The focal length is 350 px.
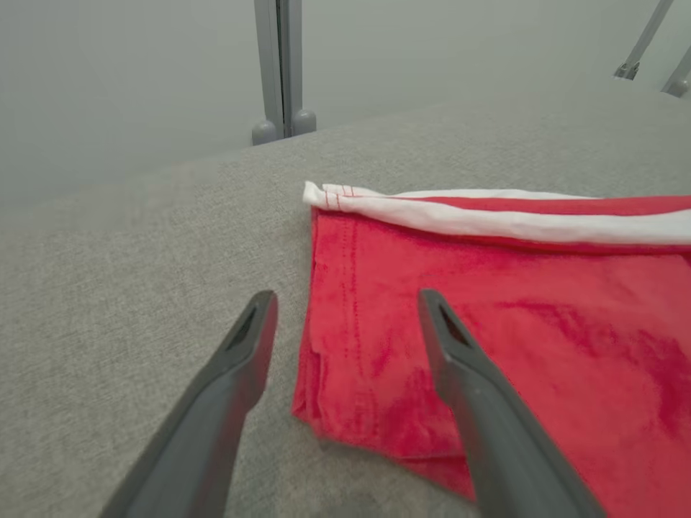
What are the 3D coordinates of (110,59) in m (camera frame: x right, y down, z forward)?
(-0.263, -0.224, 0.403)

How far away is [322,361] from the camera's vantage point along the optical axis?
0.401ft

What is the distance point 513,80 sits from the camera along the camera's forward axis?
78.4cm

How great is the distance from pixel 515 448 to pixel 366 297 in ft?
0.310

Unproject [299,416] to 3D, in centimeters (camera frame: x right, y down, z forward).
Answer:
(-1.6, 5.5, 12.1)

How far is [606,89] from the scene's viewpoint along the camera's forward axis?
42.3cm

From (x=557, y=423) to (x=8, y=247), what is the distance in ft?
0.860

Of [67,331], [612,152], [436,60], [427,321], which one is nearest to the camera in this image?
[427,321]

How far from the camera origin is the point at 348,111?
0.631 m

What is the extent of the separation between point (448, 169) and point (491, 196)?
55mm

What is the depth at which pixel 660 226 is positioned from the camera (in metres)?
0.167

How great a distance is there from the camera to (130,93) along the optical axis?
17.11 inches

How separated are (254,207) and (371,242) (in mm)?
78

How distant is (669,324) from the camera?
134 mm

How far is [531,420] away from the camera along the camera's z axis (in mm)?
64

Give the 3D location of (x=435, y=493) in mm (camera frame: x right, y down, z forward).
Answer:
(29, 75, 108)

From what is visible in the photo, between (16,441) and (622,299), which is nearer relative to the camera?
(16,441)

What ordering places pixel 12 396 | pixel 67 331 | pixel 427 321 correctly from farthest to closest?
1. pixel 67 331
2. pixel 12 396
3. pixel 427 321

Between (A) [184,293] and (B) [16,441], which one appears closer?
(B) [16,441]

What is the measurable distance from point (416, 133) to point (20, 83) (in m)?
0.416

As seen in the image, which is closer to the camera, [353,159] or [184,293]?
[184,293]

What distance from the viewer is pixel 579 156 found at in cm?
27.6

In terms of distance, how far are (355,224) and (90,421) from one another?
0.131m
